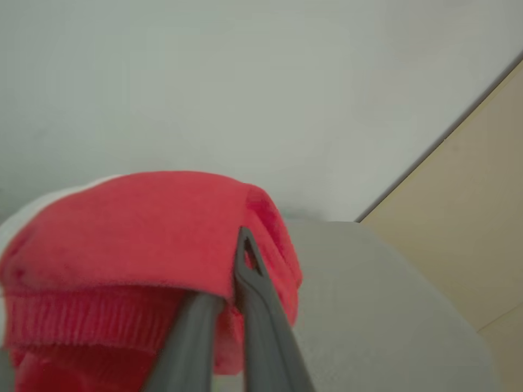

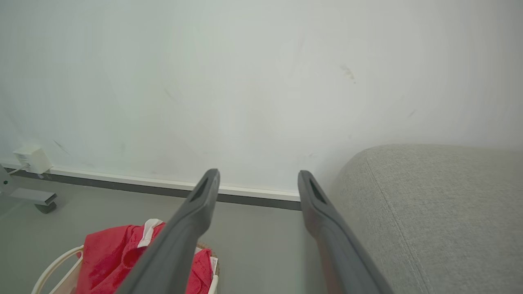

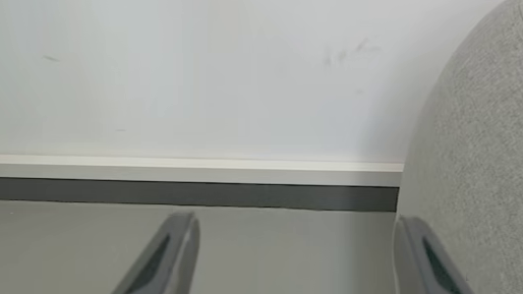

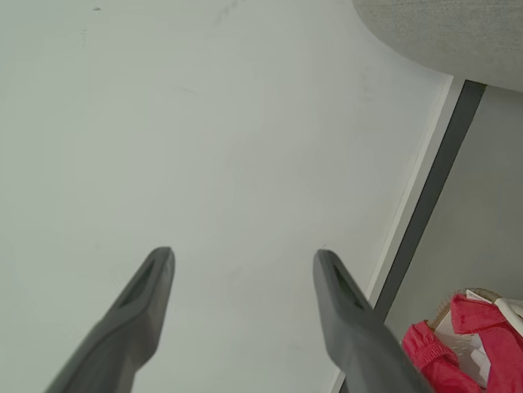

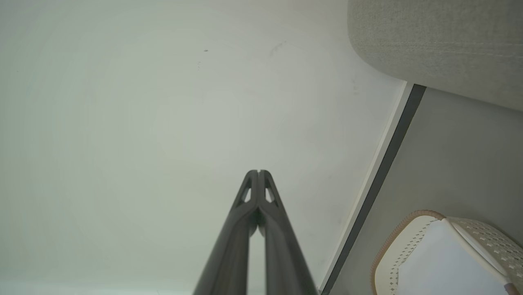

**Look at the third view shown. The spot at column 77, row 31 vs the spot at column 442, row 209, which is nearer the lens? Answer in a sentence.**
The closer one is the spot at column 442, row 209.

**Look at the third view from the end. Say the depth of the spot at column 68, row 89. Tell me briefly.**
Estimated at 537 mm.

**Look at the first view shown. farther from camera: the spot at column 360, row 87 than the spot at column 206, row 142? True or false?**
True

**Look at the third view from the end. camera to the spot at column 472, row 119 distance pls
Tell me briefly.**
Roughly 250 mm from the viewpoint.

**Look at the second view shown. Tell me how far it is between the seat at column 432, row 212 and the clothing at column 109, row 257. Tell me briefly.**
Straight line: 543 mm.

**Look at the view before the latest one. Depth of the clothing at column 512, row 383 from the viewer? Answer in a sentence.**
It's 370 mm away.

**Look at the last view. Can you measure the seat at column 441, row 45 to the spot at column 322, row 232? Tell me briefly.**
Somewhere around 742 mm.

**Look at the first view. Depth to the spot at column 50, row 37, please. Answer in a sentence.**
The spot at column 50, row 37 sits about 240 mm away.

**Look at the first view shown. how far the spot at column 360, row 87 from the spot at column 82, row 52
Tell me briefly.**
455 mm

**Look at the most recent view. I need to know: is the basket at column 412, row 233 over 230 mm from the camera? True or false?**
True

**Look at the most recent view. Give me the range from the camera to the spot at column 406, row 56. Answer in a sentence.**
I'd say 235 mm.

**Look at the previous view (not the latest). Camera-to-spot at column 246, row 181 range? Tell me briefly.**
Close to 606 mm.

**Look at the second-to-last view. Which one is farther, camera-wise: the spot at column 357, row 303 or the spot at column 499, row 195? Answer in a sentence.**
The spot at column 499, row 195 is the more distant one.

